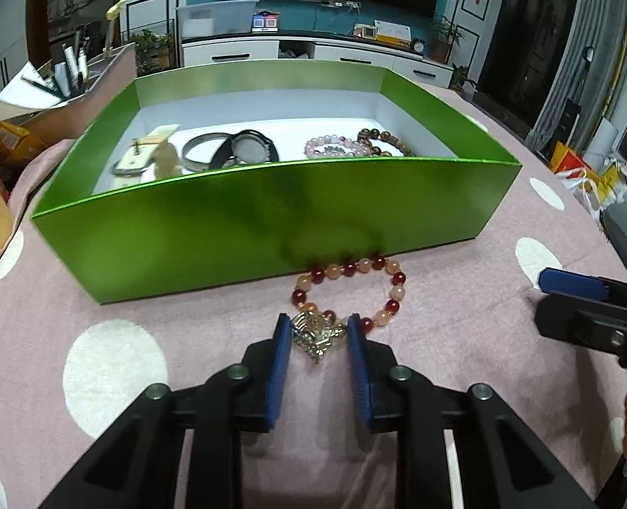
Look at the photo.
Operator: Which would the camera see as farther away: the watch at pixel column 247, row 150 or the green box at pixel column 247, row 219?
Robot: the watch
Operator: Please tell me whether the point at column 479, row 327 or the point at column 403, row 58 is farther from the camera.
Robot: the point at column 403, row 58
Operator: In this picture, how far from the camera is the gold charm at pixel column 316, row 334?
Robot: 12.3 cm
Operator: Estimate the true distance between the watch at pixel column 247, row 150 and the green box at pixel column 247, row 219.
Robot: 11.3 cm
